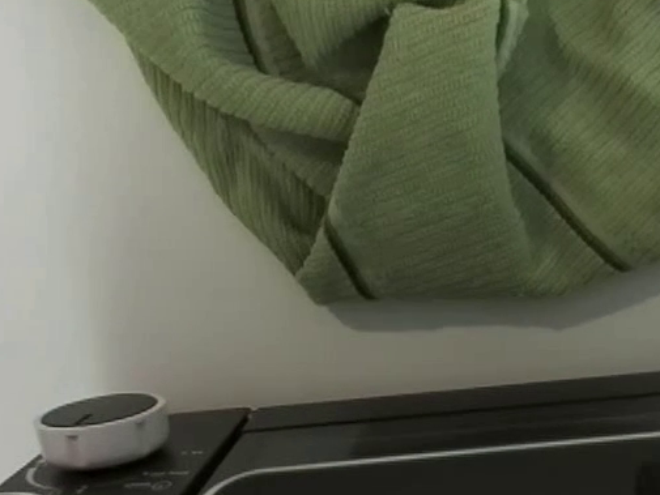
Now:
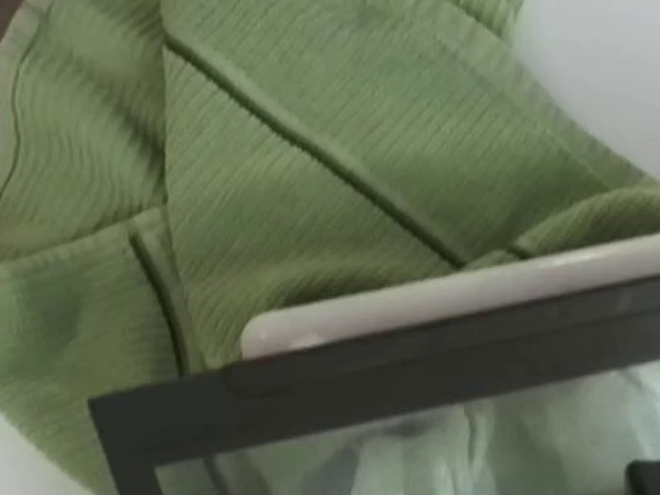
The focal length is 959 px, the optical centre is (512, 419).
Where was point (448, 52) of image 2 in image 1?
out of view
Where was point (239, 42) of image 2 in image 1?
out of view
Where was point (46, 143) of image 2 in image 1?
out of view
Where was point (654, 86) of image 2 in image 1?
out of view
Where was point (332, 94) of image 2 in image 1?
out of view
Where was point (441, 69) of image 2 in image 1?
out of view
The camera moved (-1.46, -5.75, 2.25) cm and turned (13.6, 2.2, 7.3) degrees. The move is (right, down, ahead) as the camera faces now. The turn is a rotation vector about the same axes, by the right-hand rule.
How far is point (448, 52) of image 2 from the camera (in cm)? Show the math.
Same point in image 1: out of view, so can't triangulate
Depth by eye ≈ 34.0 cm
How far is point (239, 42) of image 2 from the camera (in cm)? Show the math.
Same point in image 1: out of view, so can't triangulate
Depth by eye ≈ 33.4 cm
